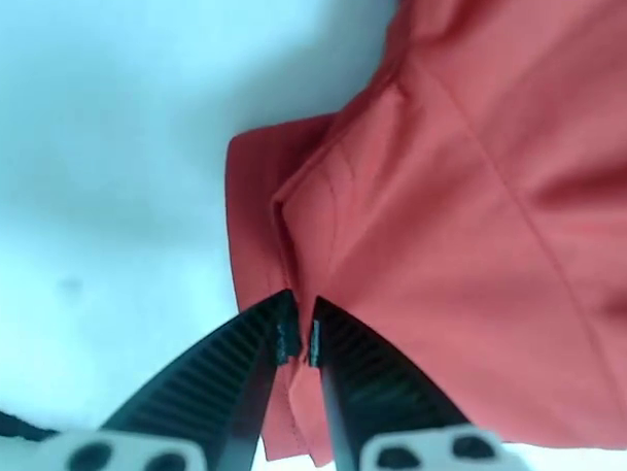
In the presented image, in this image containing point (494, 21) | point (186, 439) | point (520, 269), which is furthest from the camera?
point (520, 269)

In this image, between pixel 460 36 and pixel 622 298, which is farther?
pixel 622 298

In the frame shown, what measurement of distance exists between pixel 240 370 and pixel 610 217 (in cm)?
11.6

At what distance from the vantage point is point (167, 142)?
0.129 meters

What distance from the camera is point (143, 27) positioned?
0.391 ft

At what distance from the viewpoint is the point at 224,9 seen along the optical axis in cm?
11.8

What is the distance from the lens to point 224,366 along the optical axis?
0.101m

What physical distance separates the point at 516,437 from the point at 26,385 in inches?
6.68

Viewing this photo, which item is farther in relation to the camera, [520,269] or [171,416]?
[520,269]

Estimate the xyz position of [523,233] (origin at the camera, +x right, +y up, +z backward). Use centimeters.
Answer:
(6.4, 0.1, -14.0)

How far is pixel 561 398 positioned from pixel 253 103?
0.467 feet

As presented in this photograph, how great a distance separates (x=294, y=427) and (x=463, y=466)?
8.8 centimetres

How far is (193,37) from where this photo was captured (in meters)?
0.120

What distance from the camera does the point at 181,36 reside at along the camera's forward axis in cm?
12.0

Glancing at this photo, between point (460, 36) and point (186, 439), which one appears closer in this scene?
point (186, 439)

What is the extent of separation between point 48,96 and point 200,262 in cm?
5.9

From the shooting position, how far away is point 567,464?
174 mm

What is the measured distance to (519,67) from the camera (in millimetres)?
125

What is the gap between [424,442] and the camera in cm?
7.6

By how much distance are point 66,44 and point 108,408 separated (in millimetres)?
114

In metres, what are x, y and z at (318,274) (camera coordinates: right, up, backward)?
(0.002, -0.011, -0.134)

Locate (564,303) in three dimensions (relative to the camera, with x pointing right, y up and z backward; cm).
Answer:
(8.1, -2.2, -14.8)

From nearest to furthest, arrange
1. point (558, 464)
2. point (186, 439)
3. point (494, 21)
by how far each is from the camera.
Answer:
1. point (186, 439)
2. point (494, 21)
3. point (558, 464)
